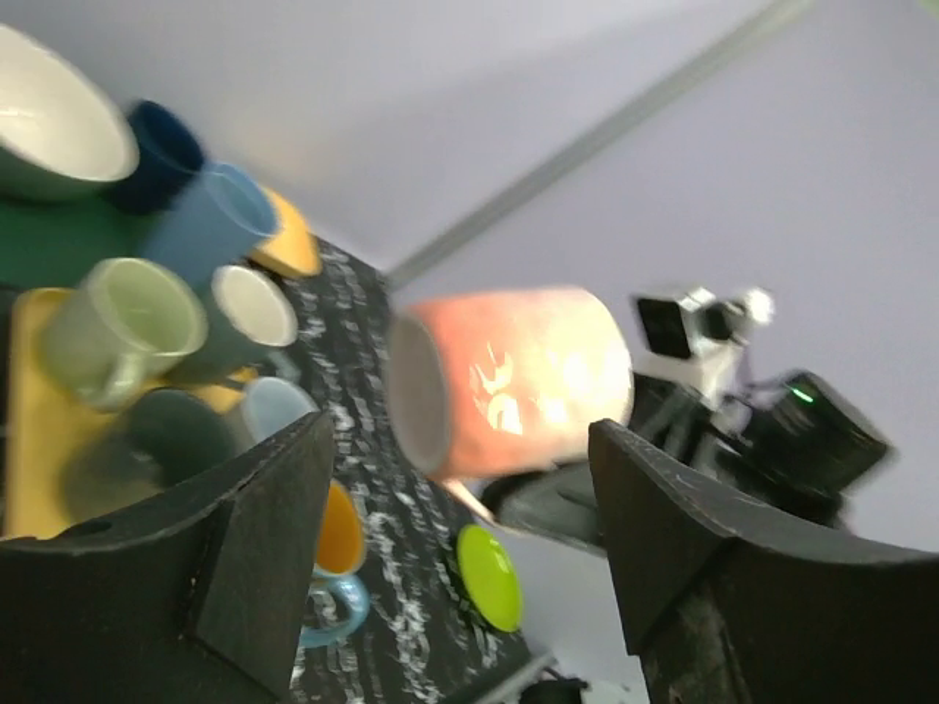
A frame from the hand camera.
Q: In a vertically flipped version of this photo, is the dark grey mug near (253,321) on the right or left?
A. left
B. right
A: A
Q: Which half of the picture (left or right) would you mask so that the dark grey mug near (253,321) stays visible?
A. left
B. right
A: B
